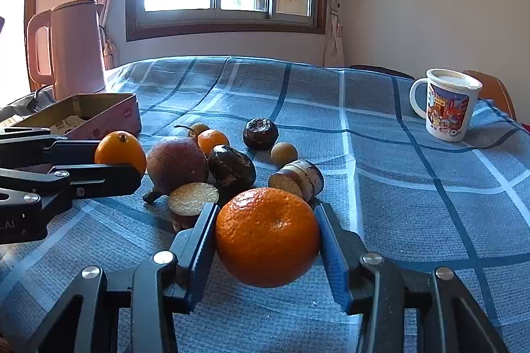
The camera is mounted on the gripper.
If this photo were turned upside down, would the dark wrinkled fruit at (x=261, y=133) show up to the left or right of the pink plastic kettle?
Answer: left
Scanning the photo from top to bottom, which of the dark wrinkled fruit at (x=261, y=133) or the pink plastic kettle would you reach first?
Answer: the pink plastic kettle
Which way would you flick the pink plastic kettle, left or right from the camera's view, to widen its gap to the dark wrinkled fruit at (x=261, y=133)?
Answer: left
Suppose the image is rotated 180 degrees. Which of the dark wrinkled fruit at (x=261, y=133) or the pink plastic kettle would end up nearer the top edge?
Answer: the dark wrinkled fruit
